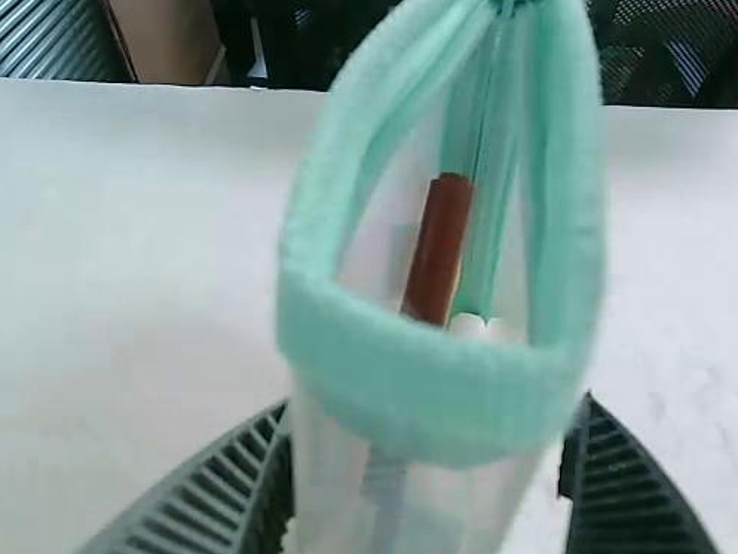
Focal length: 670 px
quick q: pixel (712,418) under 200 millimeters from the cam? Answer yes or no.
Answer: no
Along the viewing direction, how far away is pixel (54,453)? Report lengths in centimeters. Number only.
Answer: 26
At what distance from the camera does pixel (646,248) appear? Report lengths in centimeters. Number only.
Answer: 35
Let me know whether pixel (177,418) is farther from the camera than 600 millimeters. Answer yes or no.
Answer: no
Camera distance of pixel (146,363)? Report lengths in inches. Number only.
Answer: 11
